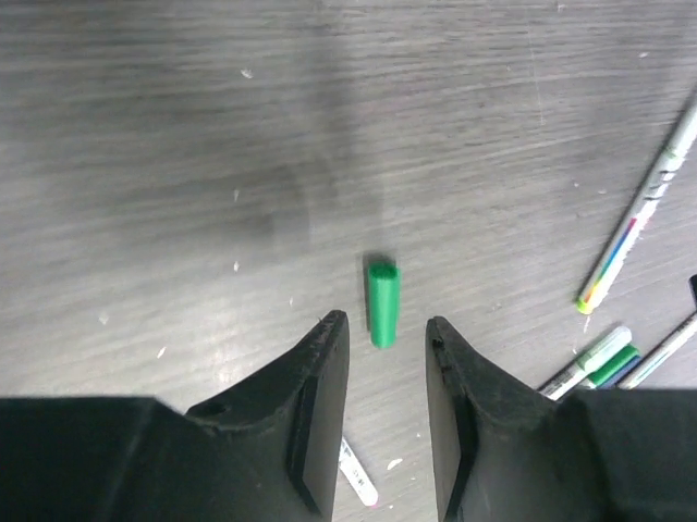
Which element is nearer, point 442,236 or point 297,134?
point 297,134

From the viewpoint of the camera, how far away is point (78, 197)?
13.1 cm

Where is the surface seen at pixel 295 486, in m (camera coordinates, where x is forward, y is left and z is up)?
(0.073, 0.008, -0.035)

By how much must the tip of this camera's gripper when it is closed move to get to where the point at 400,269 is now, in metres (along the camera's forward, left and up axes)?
(0.045, -0.010, 0.015)

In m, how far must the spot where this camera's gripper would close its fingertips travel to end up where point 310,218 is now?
0.044

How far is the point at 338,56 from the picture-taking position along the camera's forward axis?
0.437 ft

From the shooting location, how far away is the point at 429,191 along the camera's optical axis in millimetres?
175

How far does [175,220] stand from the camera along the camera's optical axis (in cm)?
14.5

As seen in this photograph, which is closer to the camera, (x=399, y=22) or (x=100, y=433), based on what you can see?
(x=100, y=433)

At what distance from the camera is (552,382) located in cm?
31.9

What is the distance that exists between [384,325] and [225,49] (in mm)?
119

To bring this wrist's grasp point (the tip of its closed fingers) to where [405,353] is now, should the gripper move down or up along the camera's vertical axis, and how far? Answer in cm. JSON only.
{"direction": "down", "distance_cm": 2.7}

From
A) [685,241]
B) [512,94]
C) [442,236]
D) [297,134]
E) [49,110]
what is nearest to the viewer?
[49,110]

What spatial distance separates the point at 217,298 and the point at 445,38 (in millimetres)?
113

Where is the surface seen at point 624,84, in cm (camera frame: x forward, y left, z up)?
(18.1, -11.2, 7.2)

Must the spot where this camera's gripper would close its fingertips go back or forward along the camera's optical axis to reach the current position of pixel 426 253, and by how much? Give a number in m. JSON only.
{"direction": "forward", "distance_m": 0.045}

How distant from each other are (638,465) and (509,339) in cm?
24.8

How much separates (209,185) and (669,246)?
27.6cm

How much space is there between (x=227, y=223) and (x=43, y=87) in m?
0.057

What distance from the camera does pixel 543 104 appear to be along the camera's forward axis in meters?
0.171

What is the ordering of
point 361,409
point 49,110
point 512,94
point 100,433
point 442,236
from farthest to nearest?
point 361,409
point 442,236
point 512,94
point 49,110
point 100,433

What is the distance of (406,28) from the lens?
0.445 feet

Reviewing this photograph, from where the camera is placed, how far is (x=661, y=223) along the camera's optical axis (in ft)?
0.841

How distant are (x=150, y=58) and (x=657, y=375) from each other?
0.477 m

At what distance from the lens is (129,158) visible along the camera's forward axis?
12.9 centimetres

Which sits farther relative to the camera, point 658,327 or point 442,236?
point 658,327

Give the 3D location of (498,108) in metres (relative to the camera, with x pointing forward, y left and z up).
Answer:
(0.164, -0.054, 0.055)
